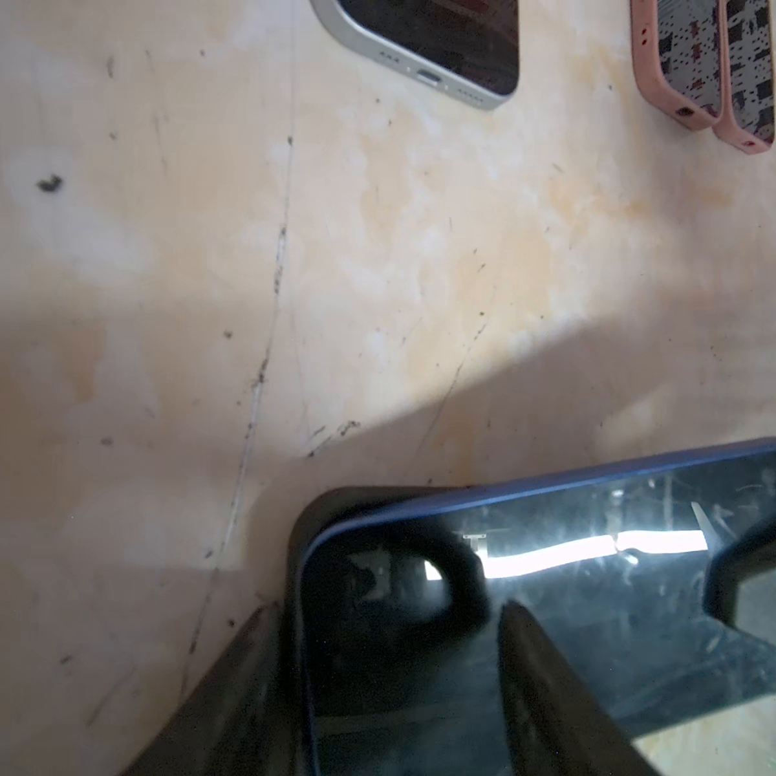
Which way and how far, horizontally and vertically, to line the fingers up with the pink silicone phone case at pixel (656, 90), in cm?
Right: 12.3 cm / up: 11.0 cm.
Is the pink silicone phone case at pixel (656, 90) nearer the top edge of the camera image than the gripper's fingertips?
Yes.
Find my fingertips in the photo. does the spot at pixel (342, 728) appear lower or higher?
Lower.
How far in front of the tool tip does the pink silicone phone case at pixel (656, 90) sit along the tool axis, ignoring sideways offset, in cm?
17.1 cm.
